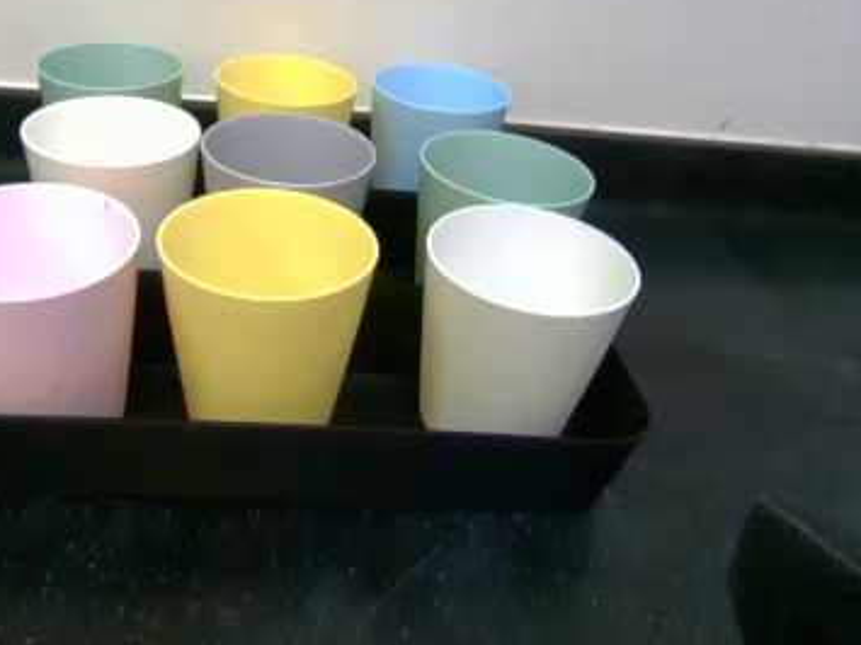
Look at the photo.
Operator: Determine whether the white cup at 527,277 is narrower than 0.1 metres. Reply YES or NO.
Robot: YES
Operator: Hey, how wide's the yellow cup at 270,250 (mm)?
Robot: It measures about 63 millimetres.
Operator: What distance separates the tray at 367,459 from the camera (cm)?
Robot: 26.5 centimetres, roughly.
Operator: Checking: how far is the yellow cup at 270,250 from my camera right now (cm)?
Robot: I'd say 30.1 centimetres.
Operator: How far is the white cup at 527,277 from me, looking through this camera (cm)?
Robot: Approximately 31.0 centimetres.
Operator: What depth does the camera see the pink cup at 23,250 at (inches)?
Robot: 10.9 inches or so.
